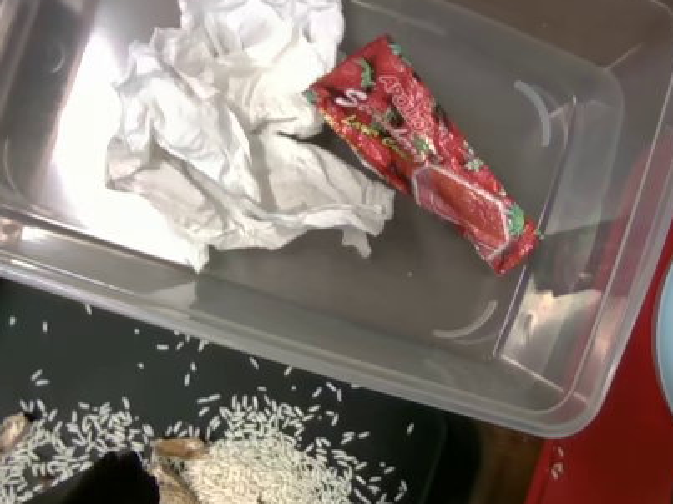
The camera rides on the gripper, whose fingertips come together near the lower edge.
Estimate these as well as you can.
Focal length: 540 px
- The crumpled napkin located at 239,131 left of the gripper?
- yep
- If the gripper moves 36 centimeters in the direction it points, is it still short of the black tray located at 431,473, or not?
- nope
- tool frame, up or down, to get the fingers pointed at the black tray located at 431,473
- down
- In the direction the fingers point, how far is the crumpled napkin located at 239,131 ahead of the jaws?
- 0.174 meters
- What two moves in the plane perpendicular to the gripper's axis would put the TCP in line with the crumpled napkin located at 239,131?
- 0.077 meters to the left, 0.030 meters up
